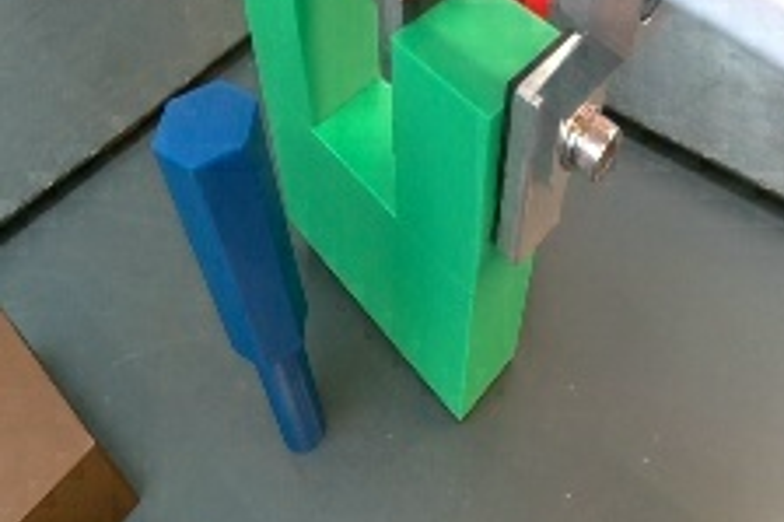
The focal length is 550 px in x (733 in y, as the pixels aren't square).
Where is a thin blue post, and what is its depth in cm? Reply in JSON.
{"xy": [211, 148], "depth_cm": 11.1}
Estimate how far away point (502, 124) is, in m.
0.128
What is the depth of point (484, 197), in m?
0.138
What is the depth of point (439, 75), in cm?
13.0
